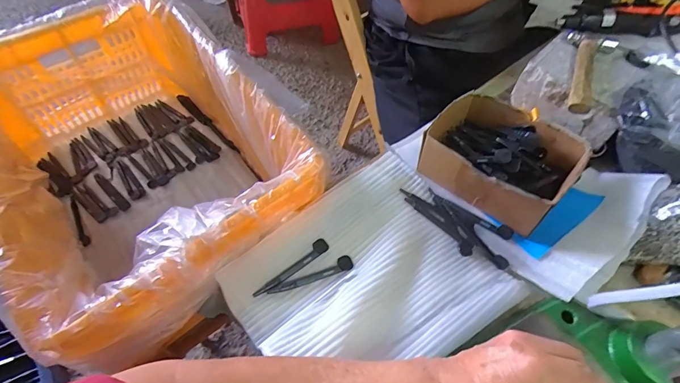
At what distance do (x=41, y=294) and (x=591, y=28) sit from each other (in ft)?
2.380

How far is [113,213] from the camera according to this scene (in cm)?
60.7

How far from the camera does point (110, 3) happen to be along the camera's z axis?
568mm

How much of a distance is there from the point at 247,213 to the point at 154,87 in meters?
0.444

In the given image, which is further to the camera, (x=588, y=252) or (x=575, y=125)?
(x=575, y=125)

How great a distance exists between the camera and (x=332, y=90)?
1306 mm

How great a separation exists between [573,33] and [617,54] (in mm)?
64

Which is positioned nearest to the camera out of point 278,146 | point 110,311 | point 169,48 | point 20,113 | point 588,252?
point 110,311

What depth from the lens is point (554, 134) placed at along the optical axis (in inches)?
18.13

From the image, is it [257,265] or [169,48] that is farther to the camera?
[169,48]

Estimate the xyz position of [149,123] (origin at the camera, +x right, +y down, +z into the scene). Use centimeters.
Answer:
(-37.8, -13.5, 75.1)

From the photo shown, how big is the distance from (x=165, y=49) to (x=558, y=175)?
66.5 cm

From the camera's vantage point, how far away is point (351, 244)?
44.0 cm

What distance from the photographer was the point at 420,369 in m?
0.279

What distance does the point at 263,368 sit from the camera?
26.6 centimetres

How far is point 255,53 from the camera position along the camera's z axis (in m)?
1.358

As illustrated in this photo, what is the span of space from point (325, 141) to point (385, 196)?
2.510 ft

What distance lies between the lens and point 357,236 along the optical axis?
44.5 cm

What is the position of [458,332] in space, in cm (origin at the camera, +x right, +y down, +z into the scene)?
(11.6, 13.8, 37.1)

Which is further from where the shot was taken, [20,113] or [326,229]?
[20,113]

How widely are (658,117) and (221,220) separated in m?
0.491

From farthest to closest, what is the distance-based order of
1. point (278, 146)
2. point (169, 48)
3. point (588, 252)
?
point (169, 48), point (278, 146), point (588, 252)

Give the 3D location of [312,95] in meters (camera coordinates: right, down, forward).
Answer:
(-0.094, -0.329, 1.295)
